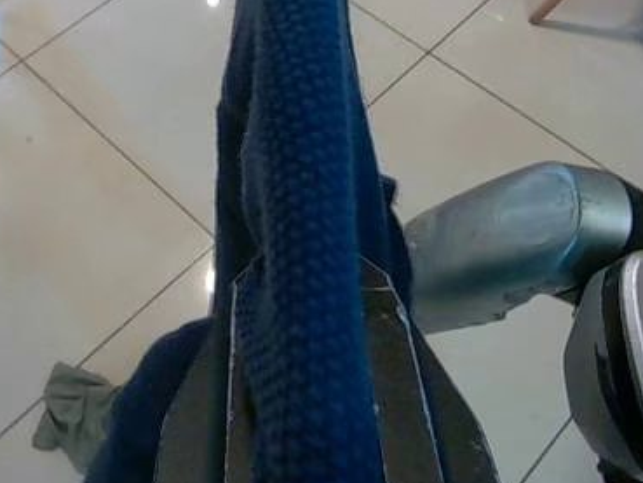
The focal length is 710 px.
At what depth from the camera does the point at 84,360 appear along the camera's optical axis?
1014mm

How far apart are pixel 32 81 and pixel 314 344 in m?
1.313

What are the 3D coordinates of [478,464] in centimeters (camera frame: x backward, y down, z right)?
(-7.1, 2.1, 1.5)

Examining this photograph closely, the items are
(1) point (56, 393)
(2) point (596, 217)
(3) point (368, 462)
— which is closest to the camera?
(3) point (368, 462)

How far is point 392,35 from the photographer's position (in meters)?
1.314

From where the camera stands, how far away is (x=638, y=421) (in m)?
0.341

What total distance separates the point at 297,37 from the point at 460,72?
4.153ft

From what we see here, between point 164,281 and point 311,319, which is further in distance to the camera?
point 164,281

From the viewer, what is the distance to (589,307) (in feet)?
1.285

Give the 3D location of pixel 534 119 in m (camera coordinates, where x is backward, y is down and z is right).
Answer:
(-1.252, -0.213, 0.365)

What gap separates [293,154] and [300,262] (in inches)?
0.44

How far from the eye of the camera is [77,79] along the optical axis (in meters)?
1.243

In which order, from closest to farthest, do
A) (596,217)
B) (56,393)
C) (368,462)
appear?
(368,462), (596,217), (56,393)

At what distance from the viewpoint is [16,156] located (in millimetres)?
1156

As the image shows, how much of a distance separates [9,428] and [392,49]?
0.902m

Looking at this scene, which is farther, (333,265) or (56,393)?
(56,393)

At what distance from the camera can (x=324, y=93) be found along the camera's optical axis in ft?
0.242

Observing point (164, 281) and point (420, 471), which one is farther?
point (164, 281)

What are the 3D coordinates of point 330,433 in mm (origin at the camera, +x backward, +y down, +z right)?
(-64, 17, 1)

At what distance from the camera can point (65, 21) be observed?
129.8 centimetres

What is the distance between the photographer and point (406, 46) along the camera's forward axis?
130.6 centimetres

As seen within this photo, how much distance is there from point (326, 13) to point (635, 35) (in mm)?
1427

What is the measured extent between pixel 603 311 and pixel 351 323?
0.337 m
